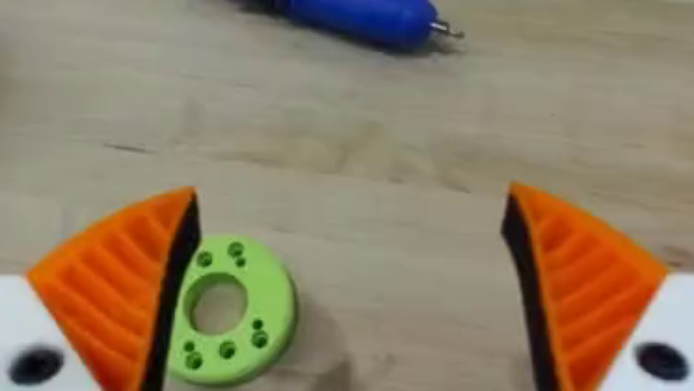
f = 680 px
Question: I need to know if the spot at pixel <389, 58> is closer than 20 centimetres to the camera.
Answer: no

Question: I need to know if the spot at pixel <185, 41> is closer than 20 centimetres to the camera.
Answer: no

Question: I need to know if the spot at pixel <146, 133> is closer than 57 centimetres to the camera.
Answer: yes

